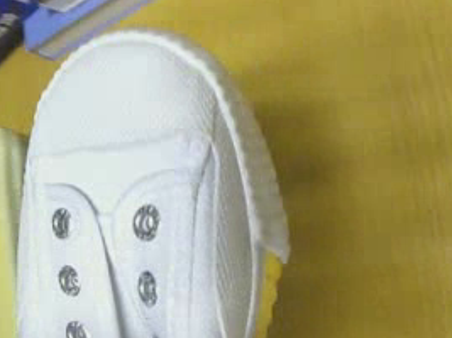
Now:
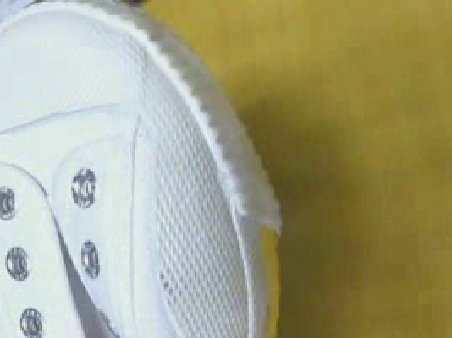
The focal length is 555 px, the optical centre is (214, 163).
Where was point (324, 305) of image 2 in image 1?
[385, 284]
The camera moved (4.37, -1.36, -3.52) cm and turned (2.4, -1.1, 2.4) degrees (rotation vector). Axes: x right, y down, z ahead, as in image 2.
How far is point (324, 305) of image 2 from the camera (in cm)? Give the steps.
Same point in image 1: (385, 284)
Lens distortion: too large to triangulate
Depth ≈ 36.1 cm
